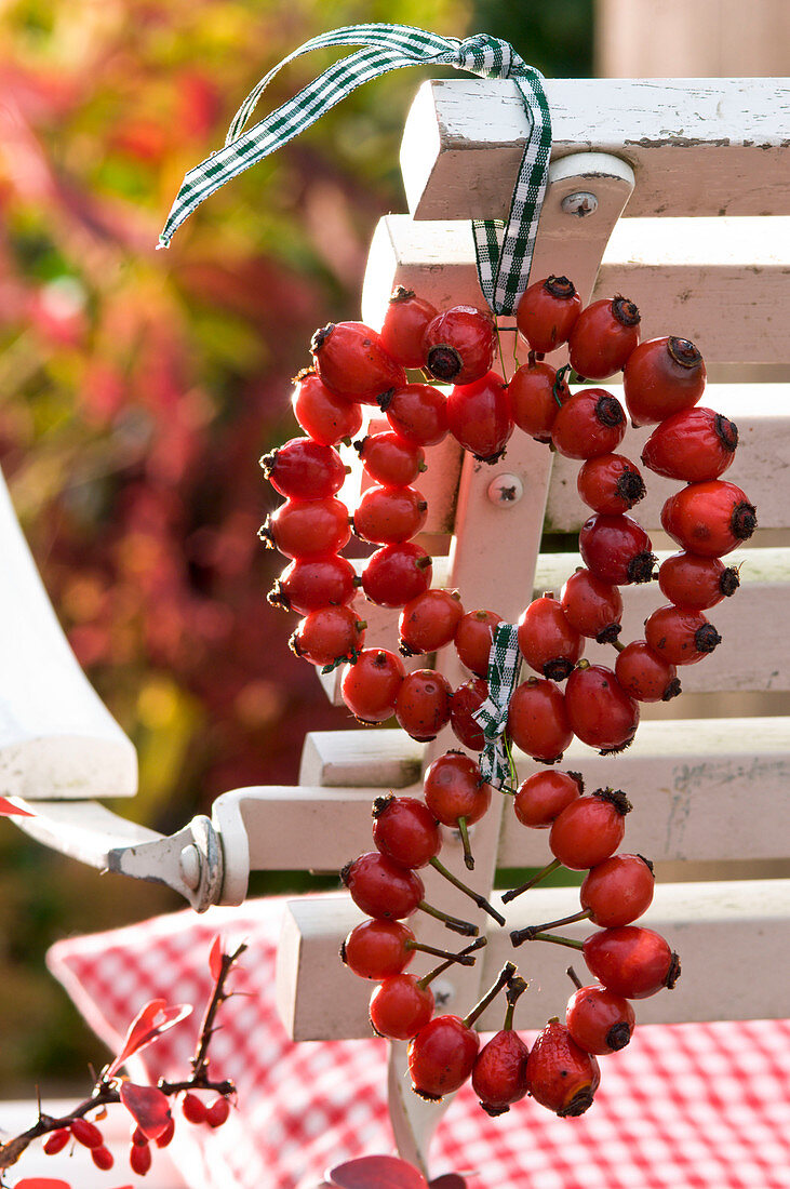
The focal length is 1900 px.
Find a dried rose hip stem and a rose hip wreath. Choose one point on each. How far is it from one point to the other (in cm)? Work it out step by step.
Dried rose hip stem: pixel (548, 924), depth ≈ 49.8 cm
Rose hip wreath: pixel (540, 644), depth ≈ 50.3 cm
Difference in the image plane ≈ 7.3 cm
Depth difference = 50.3 - 49.8 = 0.5 cm
Straight-line distance = √(difference in the image plane² + depth difference²) = √(7.3² + 0.5²) = 7.3 cm
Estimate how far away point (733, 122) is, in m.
0.473
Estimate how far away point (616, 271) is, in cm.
51.9
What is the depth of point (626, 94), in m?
0.479
